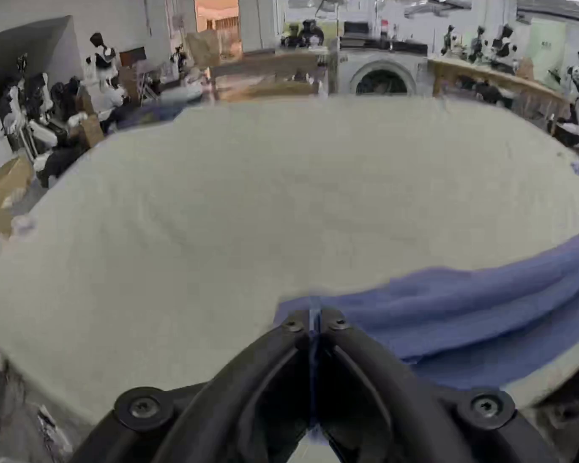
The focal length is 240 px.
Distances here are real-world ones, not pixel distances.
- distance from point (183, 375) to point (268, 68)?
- 1589mm
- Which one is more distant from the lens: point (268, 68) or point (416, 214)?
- point (268, 68)
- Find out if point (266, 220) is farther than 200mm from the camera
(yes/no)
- yes
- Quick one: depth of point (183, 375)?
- 207mm
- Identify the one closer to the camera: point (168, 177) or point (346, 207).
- point (346, 207)
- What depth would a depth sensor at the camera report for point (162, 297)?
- 274mm
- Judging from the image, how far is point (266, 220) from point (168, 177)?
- 277mm
